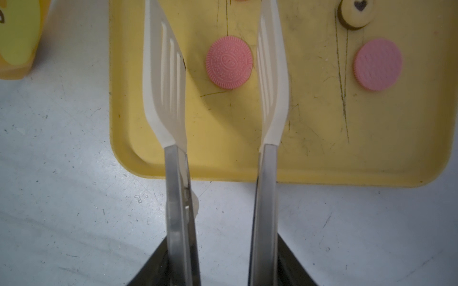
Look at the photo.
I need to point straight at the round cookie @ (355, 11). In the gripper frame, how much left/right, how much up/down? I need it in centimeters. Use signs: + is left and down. -11.7, -12.2
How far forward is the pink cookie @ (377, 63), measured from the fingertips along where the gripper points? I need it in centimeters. 10.2
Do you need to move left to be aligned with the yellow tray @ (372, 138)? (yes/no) No.
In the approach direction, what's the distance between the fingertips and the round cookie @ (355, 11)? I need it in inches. 4.6
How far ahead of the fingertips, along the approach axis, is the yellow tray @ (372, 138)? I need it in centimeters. 8.1
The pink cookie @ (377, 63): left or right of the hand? right
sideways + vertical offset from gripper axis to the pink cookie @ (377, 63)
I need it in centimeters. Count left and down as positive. -14.3, -8.3
